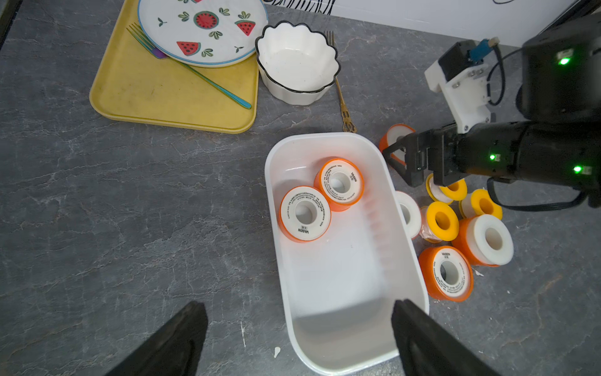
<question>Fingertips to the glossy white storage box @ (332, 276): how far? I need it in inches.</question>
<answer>8.1</answer>
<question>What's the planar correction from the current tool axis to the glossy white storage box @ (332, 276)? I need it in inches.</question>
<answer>right 1.8, down 5.5</answer>
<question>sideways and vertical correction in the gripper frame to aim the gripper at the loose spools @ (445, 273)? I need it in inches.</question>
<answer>right 8.9, down 6.5</answer>
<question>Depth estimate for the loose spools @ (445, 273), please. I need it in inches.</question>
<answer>12.7</answer>
